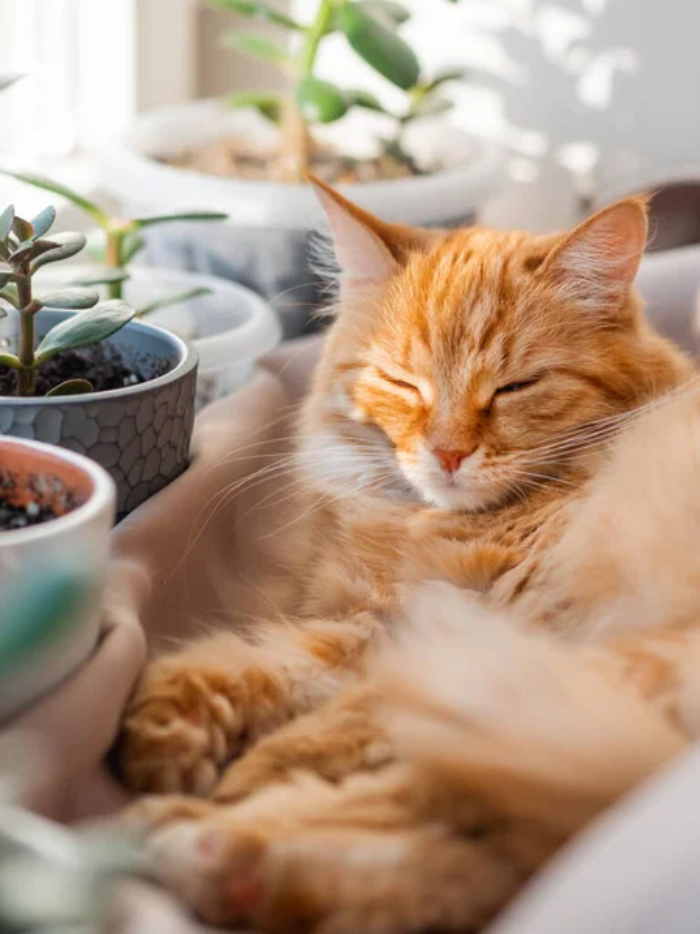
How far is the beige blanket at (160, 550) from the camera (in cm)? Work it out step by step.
Edge pixels: (317, 351), (0, 792)
True size ≈ 17.0 cm
Size in pixels = √((317 − 0)² + (792 − 351)²) = 543 px
Focal length ≈ 1830 px
Distance from the camera = focal length × true size ÷ size in pixels = 1830 × 17.0 ÷ 543 = 57.3 cm
